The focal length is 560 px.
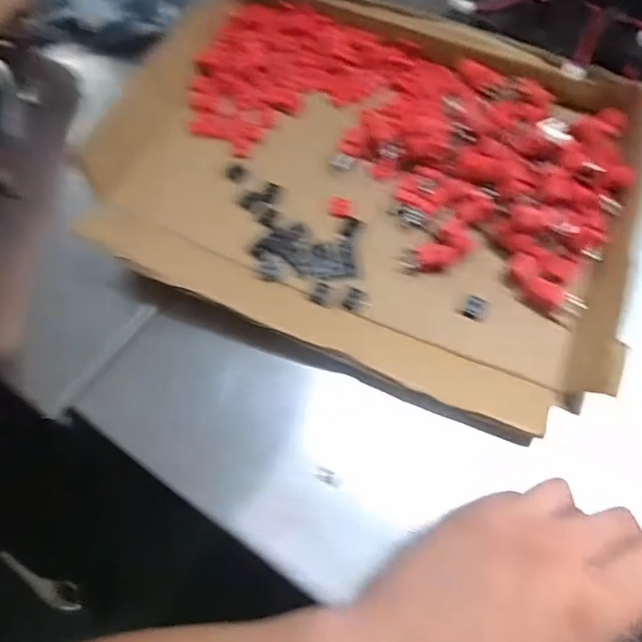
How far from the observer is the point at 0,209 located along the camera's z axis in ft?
1.209

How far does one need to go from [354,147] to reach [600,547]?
27.6 cm

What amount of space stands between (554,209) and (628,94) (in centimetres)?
11.3

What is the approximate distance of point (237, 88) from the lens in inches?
16.02

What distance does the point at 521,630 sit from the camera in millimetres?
210

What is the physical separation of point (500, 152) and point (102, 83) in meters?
0.307

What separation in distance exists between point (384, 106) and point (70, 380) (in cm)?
28.4

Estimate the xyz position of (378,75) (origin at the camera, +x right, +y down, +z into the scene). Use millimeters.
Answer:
(41, -180, 415)

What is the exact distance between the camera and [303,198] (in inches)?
14.58

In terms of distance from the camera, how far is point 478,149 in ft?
1.217

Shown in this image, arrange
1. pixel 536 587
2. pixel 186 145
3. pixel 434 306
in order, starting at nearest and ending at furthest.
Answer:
pixel 536 587, pixel 434 306, pixel 186 145

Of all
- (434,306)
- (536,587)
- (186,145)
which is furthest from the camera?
(186,145)

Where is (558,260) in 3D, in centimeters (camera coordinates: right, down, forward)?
(14.4, -3.7, 34.8)

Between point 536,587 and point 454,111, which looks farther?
point 454,111

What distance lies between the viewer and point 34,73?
41.9 centimetres

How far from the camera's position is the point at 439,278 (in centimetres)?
35.1

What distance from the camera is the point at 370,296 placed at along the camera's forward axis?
1.134ft

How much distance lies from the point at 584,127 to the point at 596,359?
0.163 m

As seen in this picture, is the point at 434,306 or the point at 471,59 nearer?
the point at 434,306

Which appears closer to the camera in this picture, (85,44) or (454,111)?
(454,111)

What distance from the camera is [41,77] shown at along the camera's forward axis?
16.56 inches

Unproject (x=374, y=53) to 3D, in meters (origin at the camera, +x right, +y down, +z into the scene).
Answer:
(0.039, -0.198, 0.420)

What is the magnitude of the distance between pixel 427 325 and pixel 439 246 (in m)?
0.053
